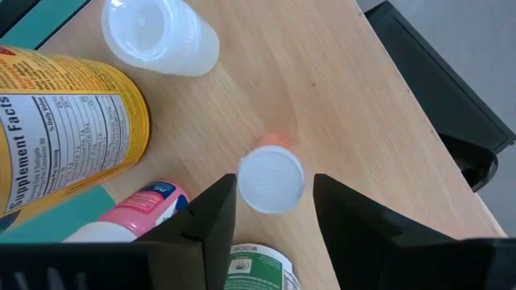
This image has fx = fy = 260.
The small white bottle at (160, 37) lies to the gripper's left.
Along its own axes, the gripper should go toward the white cap at (271, 176) by 5 mm left and 12 mm up.
The small white bottle at (160, 37) has a depth from the camera of 98 mm.
